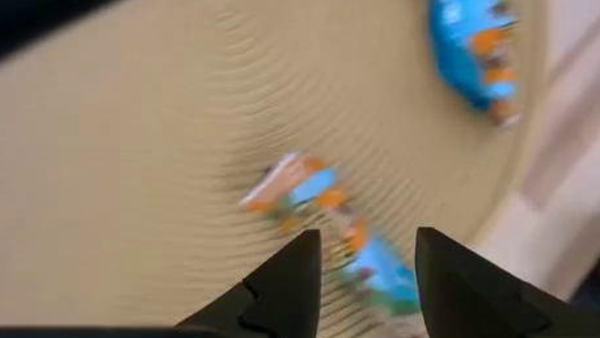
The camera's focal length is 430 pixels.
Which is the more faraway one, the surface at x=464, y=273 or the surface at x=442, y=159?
surface at x=442, y=159
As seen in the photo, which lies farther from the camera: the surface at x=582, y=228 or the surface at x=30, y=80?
surface at x=582, y=228
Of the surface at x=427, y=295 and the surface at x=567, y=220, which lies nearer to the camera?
surface at x=427, y=295
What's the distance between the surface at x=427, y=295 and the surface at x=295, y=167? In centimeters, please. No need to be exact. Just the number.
10
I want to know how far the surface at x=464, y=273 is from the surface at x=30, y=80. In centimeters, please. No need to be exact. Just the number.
18
